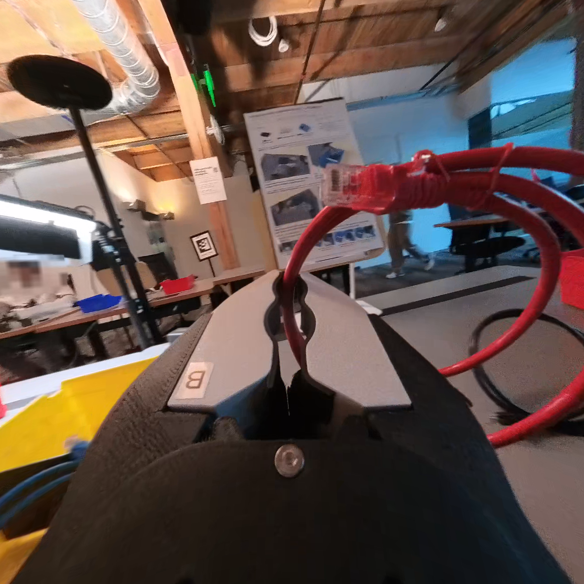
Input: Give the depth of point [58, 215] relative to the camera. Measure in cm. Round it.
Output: About 54 centimeters
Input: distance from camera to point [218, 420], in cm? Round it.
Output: About 6 centimeters
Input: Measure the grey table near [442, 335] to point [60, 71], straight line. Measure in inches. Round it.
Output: About 74 inches
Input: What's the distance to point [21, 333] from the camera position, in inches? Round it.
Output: About 65 inches
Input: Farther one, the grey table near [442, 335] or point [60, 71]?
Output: Point [60, 71]
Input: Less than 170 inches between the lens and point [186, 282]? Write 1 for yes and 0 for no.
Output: 1
